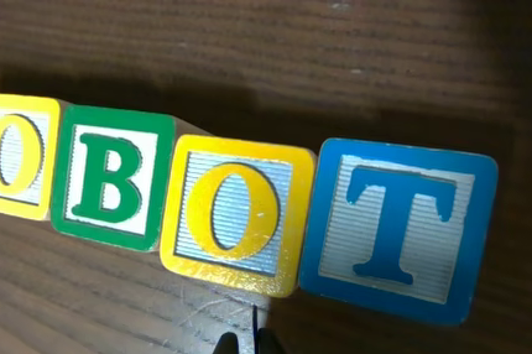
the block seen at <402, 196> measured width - 30 mm
